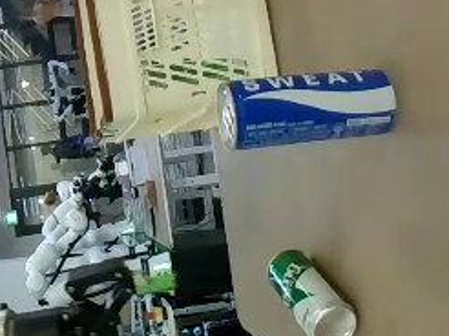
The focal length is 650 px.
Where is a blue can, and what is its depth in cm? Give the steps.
Location: (303, 108)
Endpoints: (305, 75), (311, 141)
Size in pixels = √((311 - 305)² + (141 - 75)²) = 66 px
True size ≈ 4.9 cm
Distance = focal length · true size / size in pixels = 650 · 4.9 / 66 = 48.3 cm
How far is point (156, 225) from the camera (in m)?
3.42
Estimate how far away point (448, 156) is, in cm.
41.3
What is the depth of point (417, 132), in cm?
44.8
